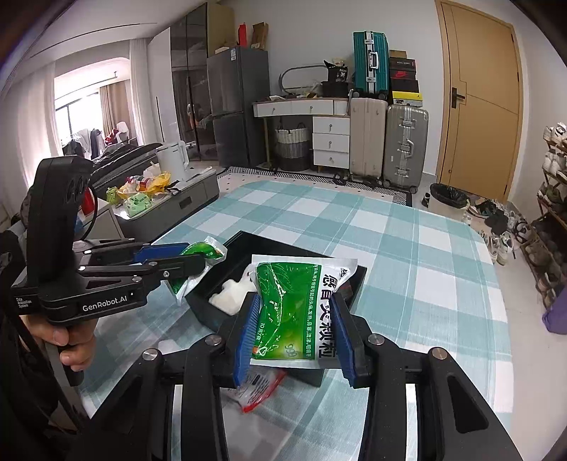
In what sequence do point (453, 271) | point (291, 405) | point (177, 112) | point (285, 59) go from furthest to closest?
point (177, 112) > point (285, 59) > point (453, 271) > point (291, 405)

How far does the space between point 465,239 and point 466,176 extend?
199.8cm

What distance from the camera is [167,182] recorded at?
0.859 m

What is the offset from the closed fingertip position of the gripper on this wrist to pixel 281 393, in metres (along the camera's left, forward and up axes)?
(0.014, 0.057, -0.115)

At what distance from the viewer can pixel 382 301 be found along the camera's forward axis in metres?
0.278

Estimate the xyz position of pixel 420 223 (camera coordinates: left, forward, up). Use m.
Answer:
(-0.290, 0.438, 0.052)

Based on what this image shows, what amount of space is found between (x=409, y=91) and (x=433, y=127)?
54.6 cm

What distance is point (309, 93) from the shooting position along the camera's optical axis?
158.4 cm

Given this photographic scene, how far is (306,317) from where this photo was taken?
10.9 cm

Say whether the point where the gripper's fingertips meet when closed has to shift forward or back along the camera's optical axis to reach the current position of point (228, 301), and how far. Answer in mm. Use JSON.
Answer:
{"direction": "forward", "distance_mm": 96}

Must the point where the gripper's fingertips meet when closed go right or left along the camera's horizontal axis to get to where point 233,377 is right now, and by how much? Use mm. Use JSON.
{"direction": "left", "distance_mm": 22}

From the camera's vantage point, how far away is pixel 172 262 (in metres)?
0.158

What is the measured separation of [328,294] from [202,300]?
14.0 cm

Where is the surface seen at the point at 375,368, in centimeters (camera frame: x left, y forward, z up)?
(-2.8, 6.3, -4.3)

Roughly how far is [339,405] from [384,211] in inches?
16.89

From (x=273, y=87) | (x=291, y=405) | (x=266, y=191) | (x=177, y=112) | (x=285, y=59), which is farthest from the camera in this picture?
(x=177, y=112)

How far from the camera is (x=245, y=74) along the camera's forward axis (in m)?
1.684

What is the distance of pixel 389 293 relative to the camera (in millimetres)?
288

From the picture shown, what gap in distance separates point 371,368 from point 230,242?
0.246 metres

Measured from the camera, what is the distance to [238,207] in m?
0.519

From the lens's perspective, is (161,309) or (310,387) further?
(161,309)

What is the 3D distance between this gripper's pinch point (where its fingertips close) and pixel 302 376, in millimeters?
108

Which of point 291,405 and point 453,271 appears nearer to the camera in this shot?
point 291,405

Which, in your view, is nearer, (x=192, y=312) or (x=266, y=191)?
(x=192, y=312)

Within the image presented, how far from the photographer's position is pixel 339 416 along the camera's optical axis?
16.2 cm

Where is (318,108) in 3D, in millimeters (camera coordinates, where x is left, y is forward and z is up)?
(-207, 1617, 1195)

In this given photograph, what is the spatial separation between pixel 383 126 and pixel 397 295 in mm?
1662
